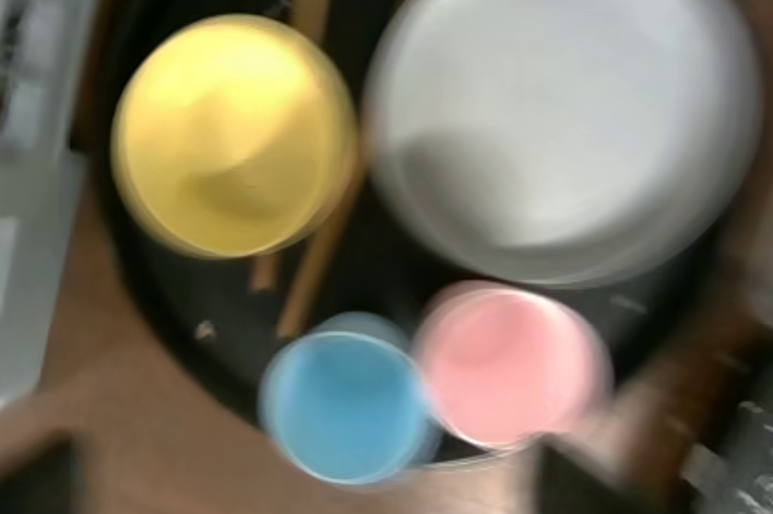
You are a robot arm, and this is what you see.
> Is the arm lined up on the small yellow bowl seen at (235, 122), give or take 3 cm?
No.
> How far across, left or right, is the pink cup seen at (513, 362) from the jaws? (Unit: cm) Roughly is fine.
11 cm right.
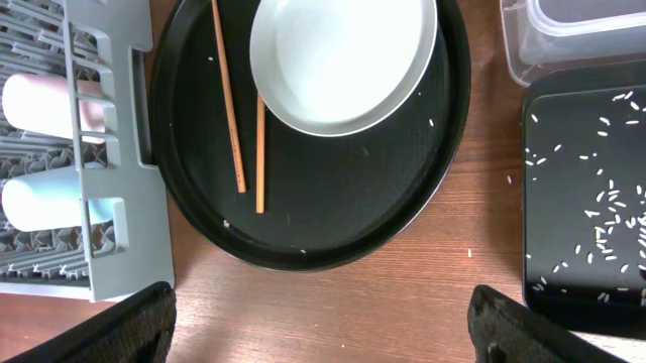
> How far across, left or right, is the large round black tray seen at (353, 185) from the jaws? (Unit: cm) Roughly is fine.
3 cm right.
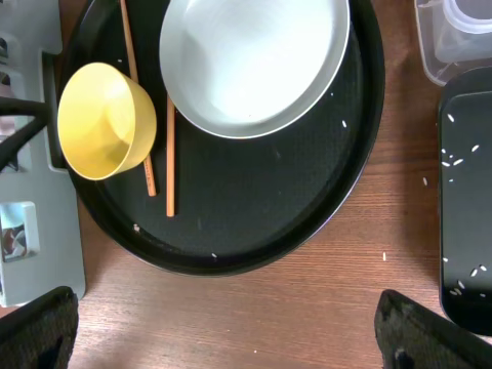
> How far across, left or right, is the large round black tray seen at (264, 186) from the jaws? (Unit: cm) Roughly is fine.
4 cm right.
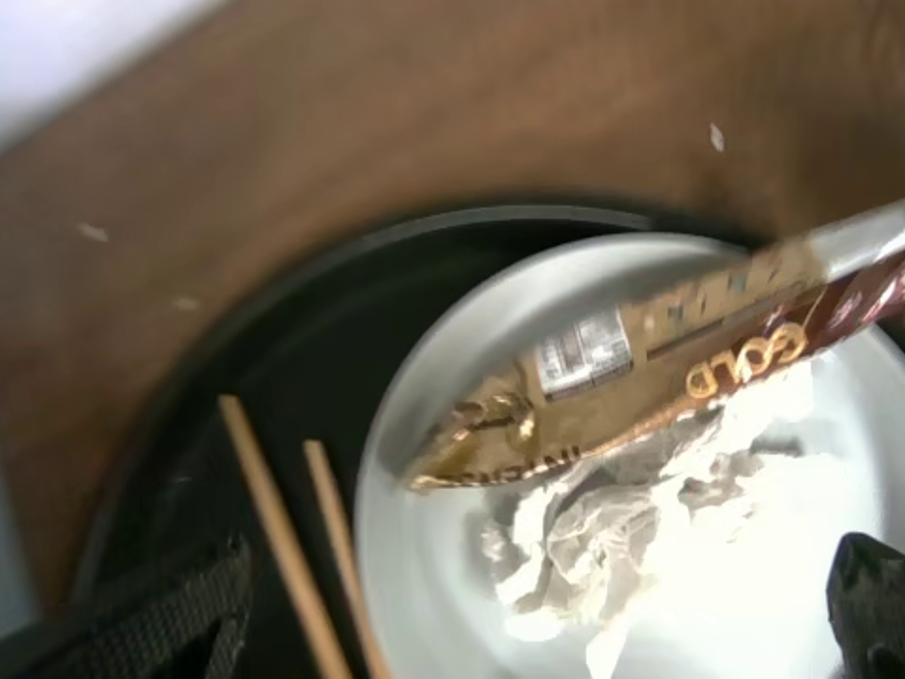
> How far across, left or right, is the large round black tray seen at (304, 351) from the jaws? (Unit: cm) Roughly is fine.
9 cm left.
